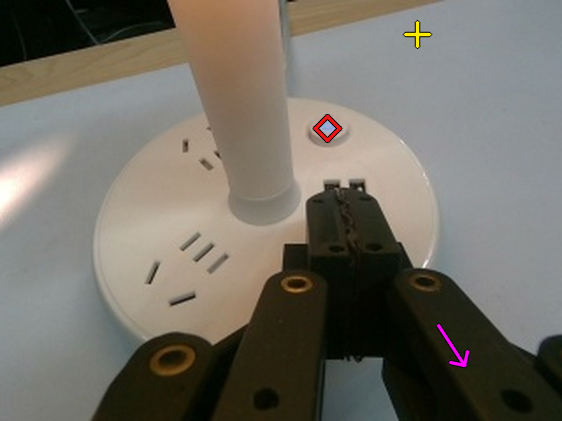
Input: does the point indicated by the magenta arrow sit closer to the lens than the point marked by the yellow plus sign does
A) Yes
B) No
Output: A
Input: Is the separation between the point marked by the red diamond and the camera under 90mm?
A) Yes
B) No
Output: B
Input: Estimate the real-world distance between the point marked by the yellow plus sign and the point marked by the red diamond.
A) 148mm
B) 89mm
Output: A
